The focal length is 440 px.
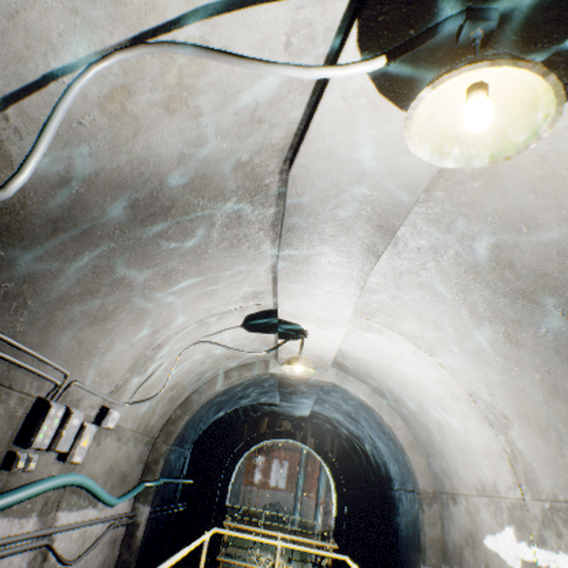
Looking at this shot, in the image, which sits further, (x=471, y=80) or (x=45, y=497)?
(x=45, y=497)

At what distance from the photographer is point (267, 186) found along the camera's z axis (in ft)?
10.1

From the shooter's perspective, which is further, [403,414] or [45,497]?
[403,414]

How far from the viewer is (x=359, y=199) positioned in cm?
293

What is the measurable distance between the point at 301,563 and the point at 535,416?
22.5 metres

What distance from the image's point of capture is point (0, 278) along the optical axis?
94.7 inches

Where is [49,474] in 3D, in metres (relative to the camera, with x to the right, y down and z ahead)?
(-2.22, 1.80, 3.88)

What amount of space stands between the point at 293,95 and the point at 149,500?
639cm

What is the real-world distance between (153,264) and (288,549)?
23187 millimetres

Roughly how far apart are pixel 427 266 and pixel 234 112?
203 centimetres

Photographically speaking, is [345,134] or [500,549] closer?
[345,134]

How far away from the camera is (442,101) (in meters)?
1.71

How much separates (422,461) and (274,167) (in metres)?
5.58

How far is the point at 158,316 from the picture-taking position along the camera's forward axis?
4332mm

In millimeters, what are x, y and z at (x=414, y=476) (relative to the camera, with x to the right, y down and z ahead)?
(1937, 2940, 6766)

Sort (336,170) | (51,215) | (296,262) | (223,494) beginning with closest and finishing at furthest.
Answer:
(51,215) < (336,170) < (296,262) < (223,494)

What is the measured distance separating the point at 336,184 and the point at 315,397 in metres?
7.23

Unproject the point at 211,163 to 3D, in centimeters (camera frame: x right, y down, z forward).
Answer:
(-47, -75, 273)

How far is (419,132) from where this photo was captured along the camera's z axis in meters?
1.74

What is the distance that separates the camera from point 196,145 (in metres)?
2.53

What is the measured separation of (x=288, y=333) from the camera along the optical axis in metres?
5.68

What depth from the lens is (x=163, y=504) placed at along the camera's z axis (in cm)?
820

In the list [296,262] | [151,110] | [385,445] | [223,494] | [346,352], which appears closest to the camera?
[151,110]
